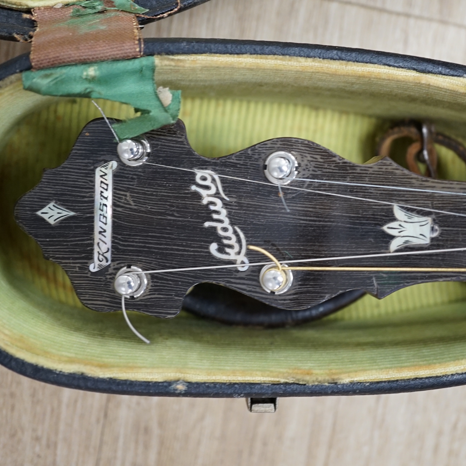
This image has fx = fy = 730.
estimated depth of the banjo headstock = 23 cm
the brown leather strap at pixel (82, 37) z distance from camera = 22 cm
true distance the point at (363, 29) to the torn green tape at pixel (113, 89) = 12 cm
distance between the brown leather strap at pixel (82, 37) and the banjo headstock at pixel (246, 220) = 7 cm
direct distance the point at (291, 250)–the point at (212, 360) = 4 cm
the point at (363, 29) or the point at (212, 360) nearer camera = The point at (212, 360)
